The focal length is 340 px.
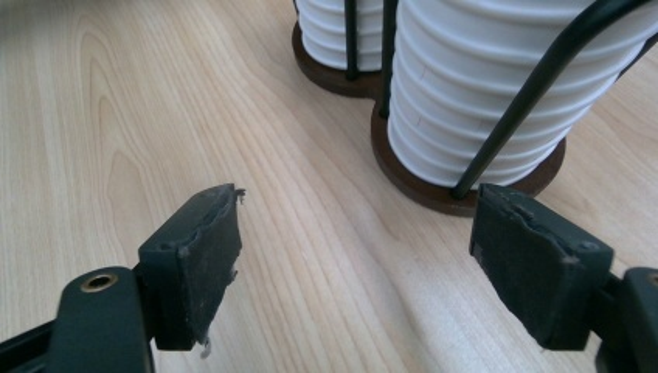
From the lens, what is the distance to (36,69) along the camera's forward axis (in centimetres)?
27.9

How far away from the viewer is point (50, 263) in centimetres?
19.5

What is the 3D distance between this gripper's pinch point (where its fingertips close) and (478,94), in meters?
0.059

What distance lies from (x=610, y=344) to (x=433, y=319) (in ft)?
0.339

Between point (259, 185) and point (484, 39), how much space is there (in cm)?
14.3

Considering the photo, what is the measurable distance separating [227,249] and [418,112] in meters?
0.100

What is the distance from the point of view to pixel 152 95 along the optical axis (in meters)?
0.250

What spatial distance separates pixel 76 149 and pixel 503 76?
264mm

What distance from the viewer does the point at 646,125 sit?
0.640 ft

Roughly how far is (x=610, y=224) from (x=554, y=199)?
0.090 feet

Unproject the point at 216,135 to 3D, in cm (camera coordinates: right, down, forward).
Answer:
(-7.5, -3.3, 22.6)

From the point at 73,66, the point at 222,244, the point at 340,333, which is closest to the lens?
the point at 222,244

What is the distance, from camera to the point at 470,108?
0.406 ft

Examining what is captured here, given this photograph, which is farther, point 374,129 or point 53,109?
point 53,109

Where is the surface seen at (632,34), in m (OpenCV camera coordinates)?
(0.087, -0.043, 0.096)

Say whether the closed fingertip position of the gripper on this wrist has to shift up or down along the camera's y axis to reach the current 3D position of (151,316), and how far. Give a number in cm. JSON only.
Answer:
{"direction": "down", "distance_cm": 2.0}

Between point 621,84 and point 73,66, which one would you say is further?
point 73,66

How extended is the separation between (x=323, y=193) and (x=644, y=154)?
18.1 cm

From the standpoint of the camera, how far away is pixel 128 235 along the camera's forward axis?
7.80 inches

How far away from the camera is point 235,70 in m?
0.252

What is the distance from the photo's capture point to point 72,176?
22.3 centimetres

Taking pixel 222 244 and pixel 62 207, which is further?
pixel 62 207

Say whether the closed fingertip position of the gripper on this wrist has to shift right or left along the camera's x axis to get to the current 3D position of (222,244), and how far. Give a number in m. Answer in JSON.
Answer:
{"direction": "left", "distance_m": 0.035}

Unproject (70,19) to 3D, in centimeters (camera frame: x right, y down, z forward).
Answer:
(-23.7, -15.3, 30.7)

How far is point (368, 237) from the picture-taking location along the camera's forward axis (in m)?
0.182

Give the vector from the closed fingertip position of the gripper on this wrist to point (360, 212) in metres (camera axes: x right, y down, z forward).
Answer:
(0.009, 0.008, 0.077)

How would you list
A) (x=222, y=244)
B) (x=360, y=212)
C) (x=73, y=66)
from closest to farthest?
(x=222, y=244), (x=360, y=212), (x=73, y=66)
